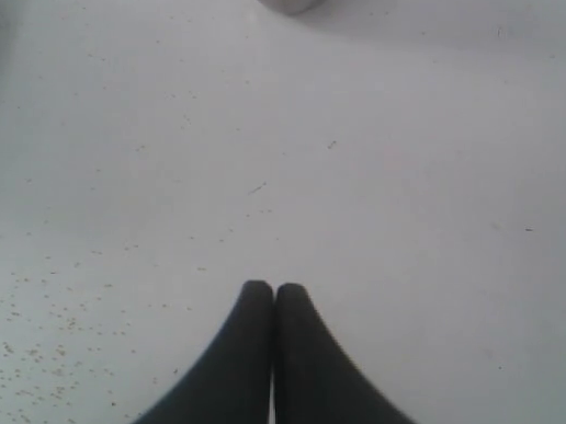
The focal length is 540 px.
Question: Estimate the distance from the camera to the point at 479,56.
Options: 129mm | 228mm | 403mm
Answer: 403mm

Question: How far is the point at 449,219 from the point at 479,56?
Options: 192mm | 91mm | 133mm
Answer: 133mm

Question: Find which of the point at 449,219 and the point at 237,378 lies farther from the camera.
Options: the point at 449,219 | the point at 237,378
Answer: the point at 449,219

